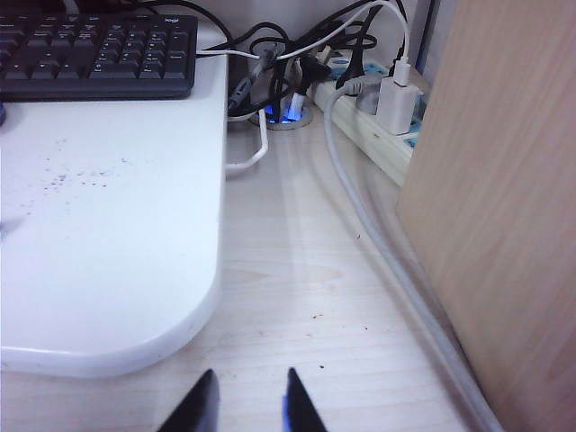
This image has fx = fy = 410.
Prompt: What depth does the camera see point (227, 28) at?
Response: Roughly 53.6 cm.

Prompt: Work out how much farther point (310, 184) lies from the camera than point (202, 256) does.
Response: Roughly 15.3 cm.

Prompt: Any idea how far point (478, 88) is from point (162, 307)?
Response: Roughly 19.6 cm.

